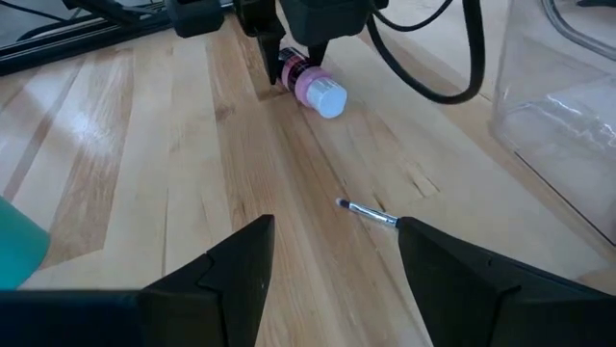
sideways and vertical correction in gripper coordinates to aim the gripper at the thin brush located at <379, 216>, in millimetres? Move 32mm right and 32mm down.
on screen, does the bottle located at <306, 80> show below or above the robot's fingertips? In the picture, the bottle located at <306, 80> is above the robot's fingertips.
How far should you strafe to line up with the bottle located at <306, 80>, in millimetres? Should be 12mm left.
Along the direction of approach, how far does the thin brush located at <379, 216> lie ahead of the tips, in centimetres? The thin brush located at <379, 216> is 7.1cm ahead.
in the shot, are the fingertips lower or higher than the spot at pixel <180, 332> In the shot, the fingertips appear higher than the spot at pixel <180, 332>.
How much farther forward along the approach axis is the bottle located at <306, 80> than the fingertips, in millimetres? Looks like 166mm.
